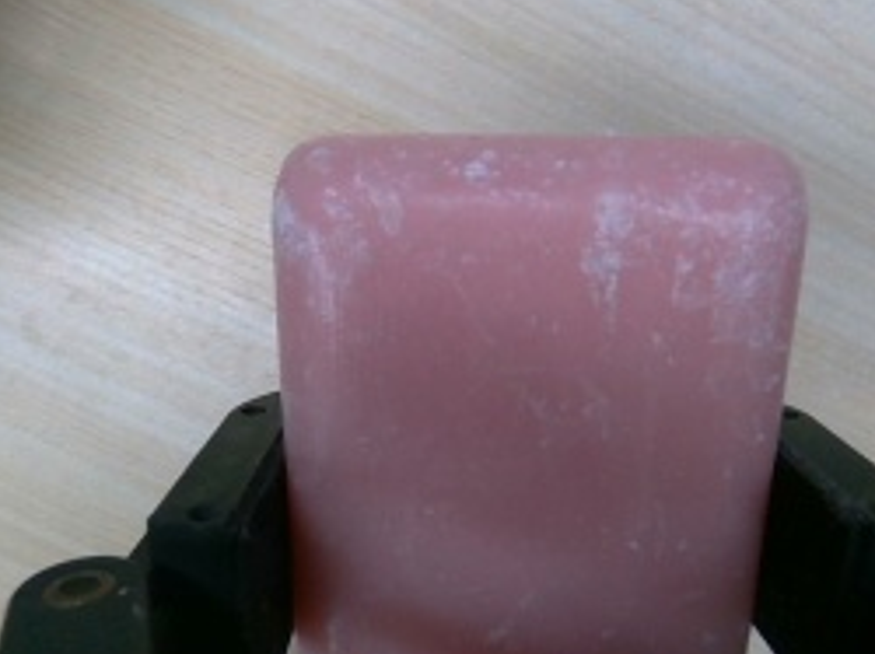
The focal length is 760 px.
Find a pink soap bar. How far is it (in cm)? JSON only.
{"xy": [537, 285], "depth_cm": 6.9}
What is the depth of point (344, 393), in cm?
7.3
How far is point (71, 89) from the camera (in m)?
0.148
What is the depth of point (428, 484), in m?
0.075
